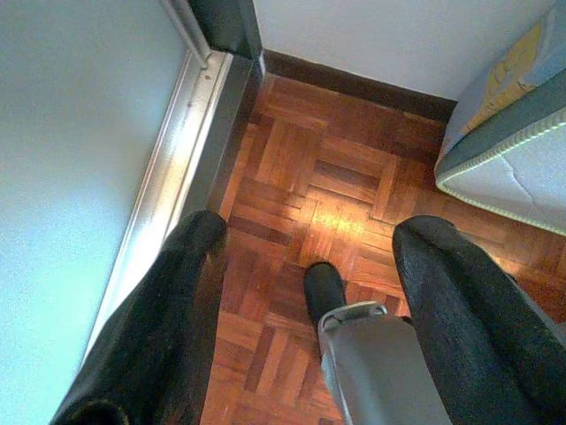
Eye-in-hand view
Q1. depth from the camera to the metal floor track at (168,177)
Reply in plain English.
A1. The depth of the metal floor track at (168,177) is 22.5 in.

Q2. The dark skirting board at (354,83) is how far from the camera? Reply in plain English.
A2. The dark skirting board at (354,83) has a depth from the camera of 25.5 in.

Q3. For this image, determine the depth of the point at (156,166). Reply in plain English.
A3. Along the camera's viewing axis, the point at (156,166) is 22.0 in out.

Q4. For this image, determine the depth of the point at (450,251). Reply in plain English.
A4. The z-distance from the camera to the point at (450,251) is 3.0 in.

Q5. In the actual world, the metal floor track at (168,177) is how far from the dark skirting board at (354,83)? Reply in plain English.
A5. From the metal floor track at (168,177) to the dark skirting board at (354,83) it is 14.3 in.

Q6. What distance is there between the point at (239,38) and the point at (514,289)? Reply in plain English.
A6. The Euclidean distance from the point at (239,38) to the point at (514,289) measures 23.0 in.

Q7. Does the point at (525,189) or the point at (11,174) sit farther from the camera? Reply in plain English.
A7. Comparing how far the point at (525,189) and the point at (11,174) are from the camera, the farther is the point at (525,189).

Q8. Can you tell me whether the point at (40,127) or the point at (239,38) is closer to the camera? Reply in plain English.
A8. For the point at (40,127) versus the point at (239,38), closer to the camera is the point at (40,127).

